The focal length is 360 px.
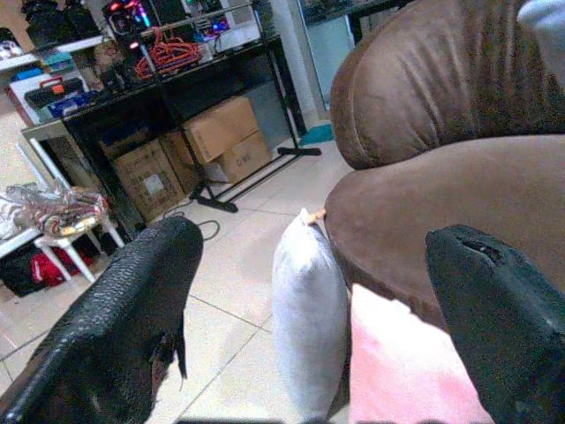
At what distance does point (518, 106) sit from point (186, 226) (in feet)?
2.783

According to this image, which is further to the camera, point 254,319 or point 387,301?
point 254,319

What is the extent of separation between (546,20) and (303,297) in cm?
50.3

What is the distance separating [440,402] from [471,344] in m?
0.407

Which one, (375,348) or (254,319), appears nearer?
(375,348)

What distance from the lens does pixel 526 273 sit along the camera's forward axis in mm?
70

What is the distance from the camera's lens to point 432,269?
10.2cm

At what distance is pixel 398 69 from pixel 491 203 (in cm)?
39.7

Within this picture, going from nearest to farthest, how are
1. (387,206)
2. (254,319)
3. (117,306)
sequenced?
(117,306), (387,206), (254,319)

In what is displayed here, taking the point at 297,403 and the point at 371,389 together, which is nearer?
the point at 371,389

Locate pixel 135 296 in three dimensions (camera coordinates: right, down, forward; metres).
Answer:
(-0.027, 0.015, 0.065)

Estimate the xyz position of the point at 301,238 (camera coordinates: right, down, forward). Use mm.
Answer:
(30, 53, 686)

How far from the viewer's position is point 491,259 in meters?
0.075

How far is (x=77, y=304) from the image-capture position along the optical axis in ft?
0.206

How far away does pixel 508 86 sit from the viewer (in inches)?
28.82

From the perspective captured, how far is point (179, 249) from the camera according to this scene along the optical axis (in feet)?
0.275

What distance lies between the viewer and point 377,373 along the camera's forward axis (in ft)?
1.632

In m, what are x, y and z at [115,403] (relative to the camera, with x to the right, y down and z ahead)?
(-0.030, 0.034, 0.062)

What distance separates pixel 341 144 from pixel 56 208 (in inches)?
49.53

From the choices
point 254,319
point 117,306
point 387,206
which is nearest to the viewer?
point 117,306

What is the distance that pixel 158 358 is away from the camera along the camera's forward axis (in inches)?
2.83

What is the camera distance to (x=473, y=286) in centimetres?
7.9

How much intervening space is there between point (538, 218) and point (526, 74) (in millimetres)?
386
